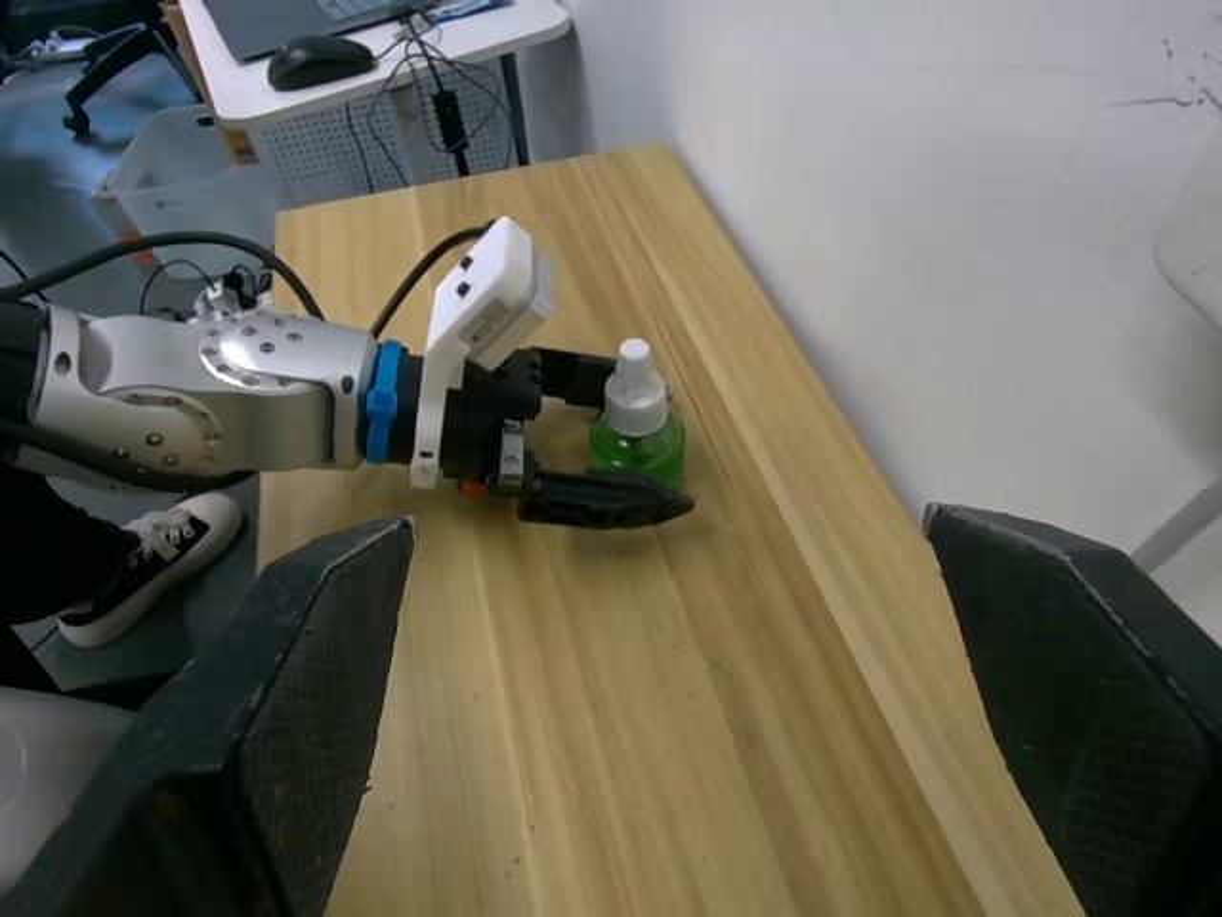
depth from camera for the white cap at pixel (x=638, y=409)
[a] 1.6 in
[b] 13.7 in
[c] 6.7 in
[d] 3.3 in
b
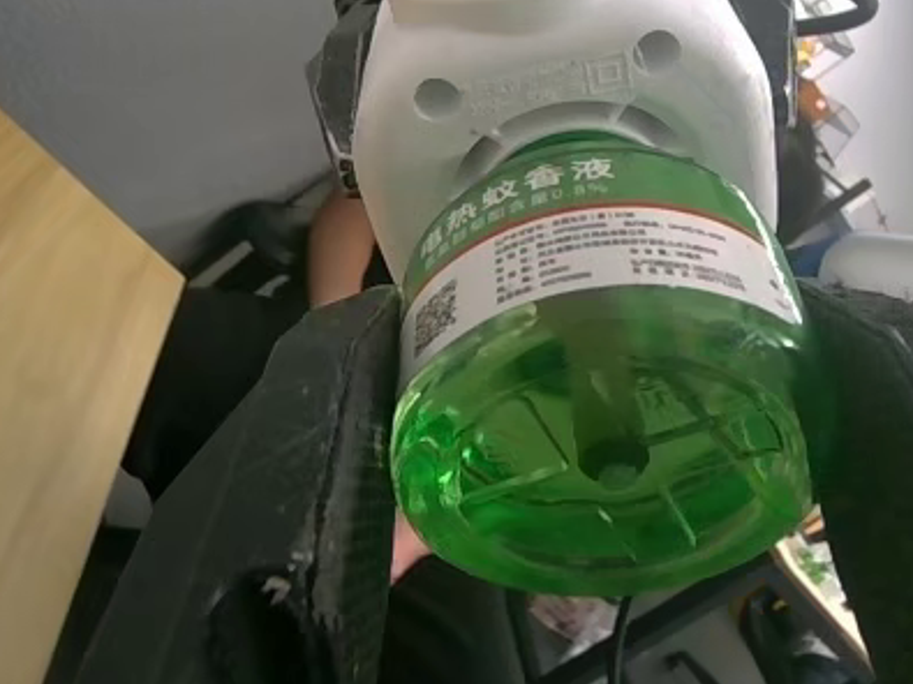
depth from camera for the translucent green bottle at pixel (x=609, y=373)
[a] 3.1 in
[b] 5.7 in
a
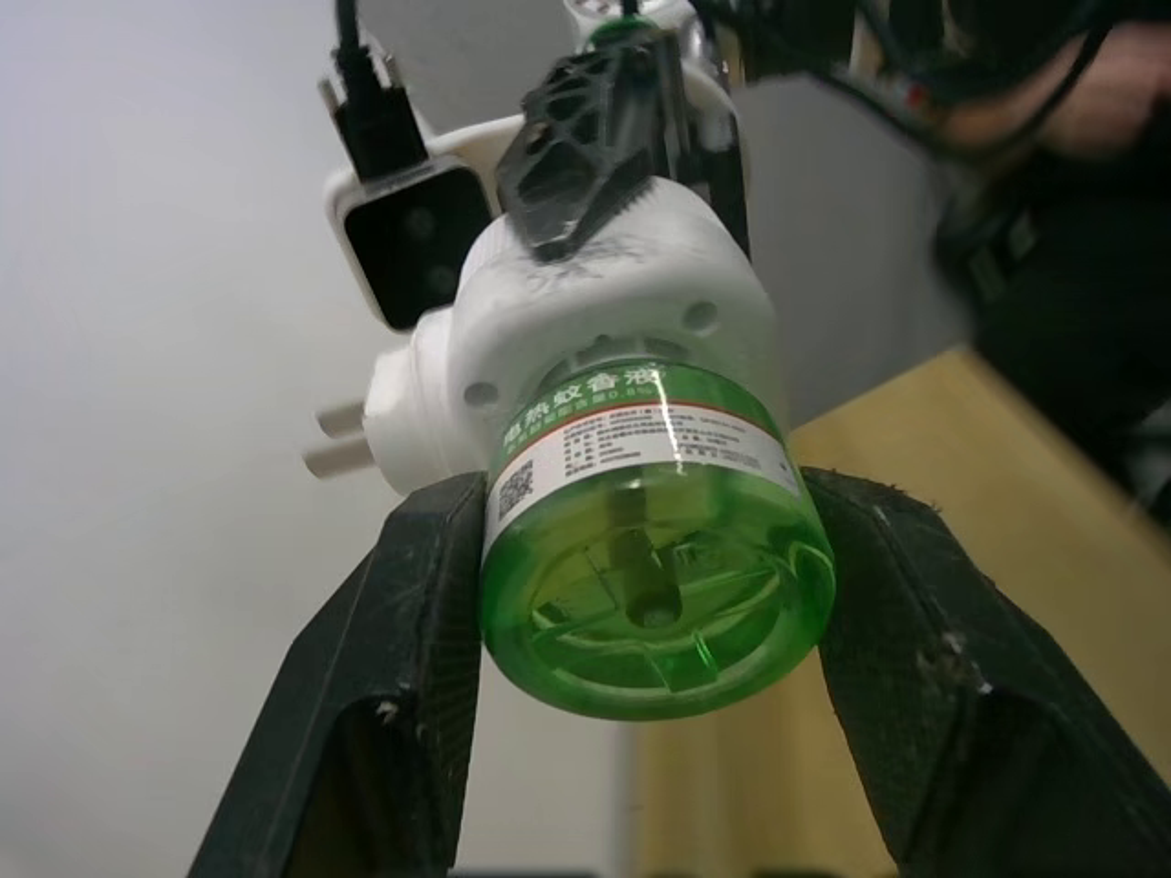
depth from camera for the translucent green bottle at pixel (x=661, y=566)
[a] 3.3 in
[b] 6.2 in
a
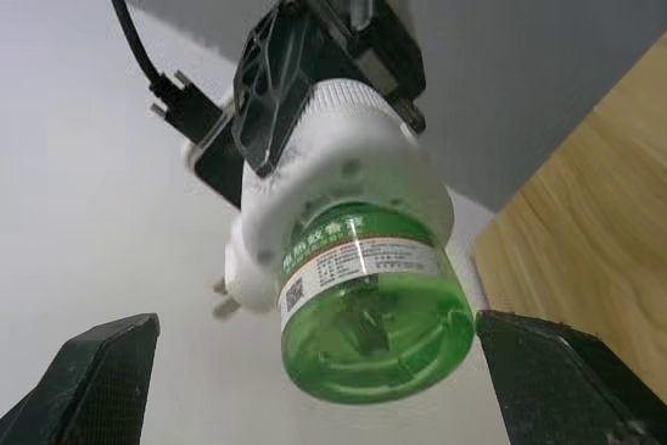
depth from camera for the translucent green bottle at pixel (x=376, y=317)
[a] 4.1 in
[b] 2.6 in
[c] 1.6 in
a
